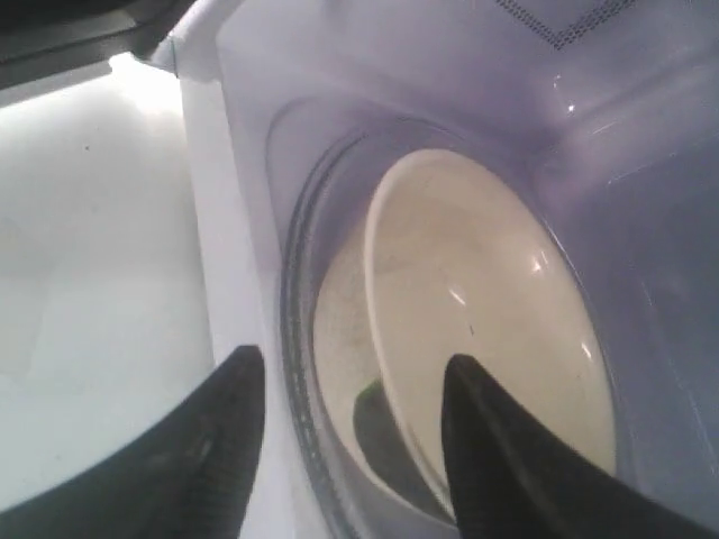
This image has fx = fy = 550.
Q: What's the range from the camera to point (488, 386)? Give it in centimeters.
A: 10.0 centimeters
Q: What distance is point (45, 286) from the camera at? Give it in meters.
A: 0.173 meters
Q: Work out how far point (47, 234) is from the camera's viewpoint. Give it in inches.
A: 7.1 inches
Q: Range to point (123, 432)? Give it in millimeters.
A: 173 millimeters
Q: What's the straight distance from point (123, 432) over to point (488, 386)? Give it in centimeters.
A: 12.5 centimeters
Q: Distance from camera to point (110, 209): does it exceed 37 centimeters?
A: Nope
